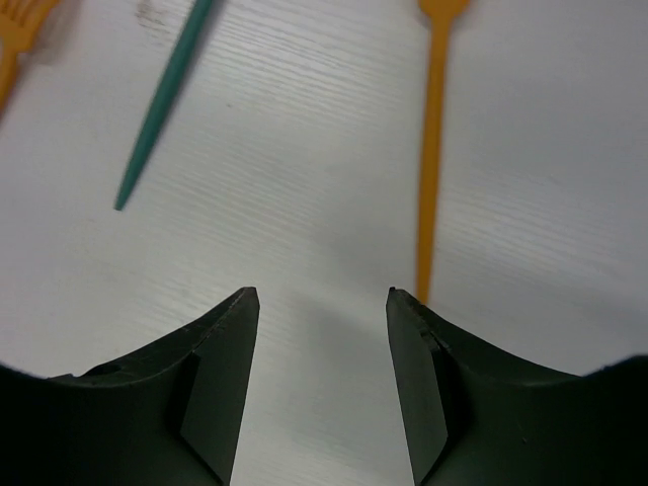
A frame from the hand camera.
Projected onto the approach axis, the distance from the fingertips to the teal handle located at (162, 106) comes to 8.9 cm.
Relative to the end effector, the teal handle located at (162, 106) falls on the left.
